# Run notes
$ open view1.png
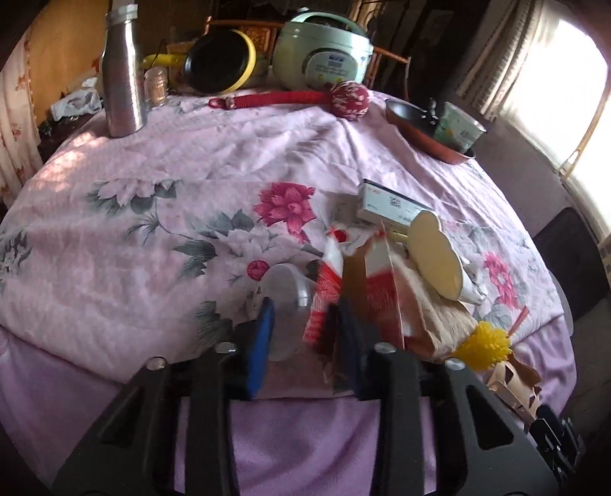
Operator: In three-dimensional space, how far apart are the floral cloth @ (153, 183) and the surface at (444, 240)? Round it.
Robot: 0.27 m
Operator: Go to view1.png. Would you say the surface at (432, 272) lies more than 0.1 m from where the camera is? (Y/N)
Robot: Y
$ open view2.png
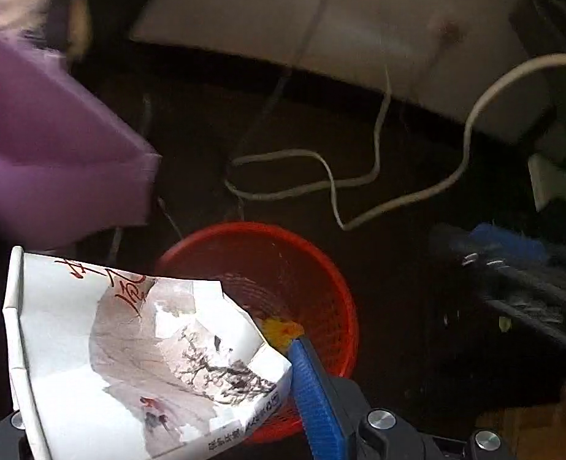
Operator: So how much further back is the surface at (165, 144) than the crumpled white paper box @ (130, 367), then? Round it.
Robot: 0.77 m
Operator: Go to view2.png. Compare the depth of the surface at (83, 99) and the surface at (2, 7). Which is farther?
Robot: the surface at (2, 7)
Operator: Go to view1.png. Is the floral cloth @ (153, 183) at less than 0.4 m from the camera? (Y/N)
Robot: Y
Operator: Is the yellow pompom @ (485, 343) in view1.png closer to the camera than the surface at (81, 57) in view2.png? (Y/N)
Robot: Y
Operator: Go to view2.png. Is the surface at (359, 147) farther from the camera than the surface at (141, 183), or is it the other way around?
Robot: the surface at (359, 147)
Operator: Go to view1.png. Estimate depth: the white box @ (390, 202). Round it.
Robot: 0.23 m
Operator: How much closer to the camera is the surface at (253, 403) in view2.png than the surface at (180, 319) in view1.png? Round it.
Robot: 0.04 m
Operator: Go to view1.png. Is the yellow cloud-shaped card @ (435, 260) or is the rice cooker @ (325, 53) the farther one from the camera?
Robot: the rice cooker
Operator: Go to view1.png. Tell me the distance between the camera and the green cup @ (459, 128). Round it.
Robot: 0.37 m
